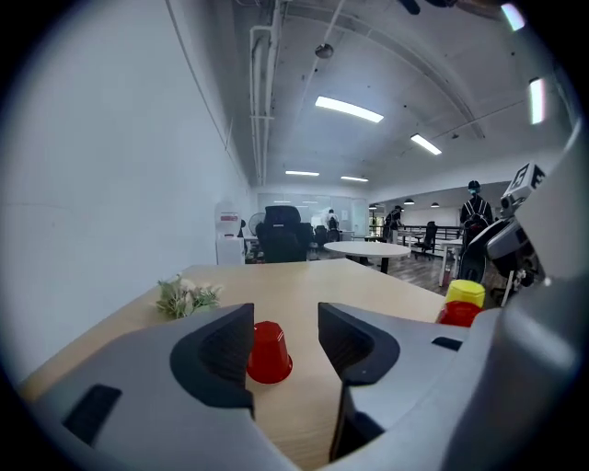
the surface at (307, 201) camera distance - 17.5 ft
the surface at (374, 289) camera distance - 1.5 ft
the surface at (338, 176) camera distance - 17.3 ft
the surface at (317, 230) camera distance - 17.7 ft
the surface at (233, 164) camera distance - 7.4 ft
